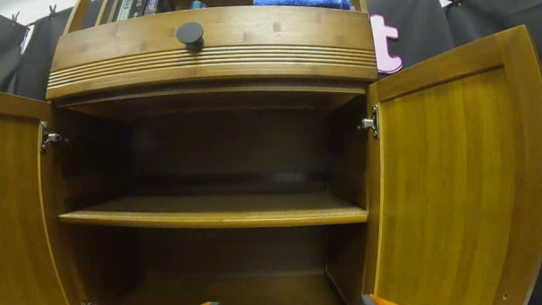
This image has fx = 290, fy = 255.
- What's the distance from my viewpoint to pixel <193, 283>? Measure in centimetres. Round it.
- 73 centimetres
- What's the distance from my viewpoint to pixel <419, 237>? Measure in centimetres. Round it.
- 31 centimetres
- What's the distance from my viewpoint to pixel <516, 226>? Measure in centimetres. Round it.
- 17 centimetres
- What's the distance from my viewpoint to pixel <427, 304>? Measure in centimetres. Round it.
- 27 centimetres
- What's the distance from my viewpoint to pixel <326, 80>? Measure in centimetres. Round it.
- 43 centimetres
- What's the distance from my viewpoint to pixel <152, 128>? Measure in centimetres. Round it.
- 80 centimetres
